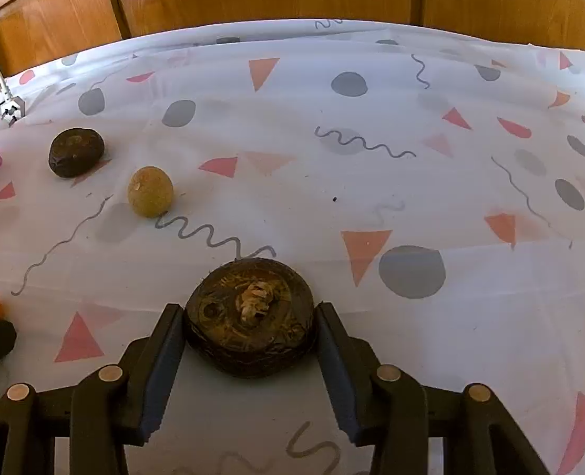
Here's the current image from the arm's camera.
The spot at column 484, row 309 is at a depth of 12.2 centimetres.
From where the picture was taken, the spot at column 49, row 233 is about 15.3 centimetres away.
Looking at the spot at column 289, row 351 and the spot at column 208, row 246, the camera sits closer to the spot at column 289, row 351.
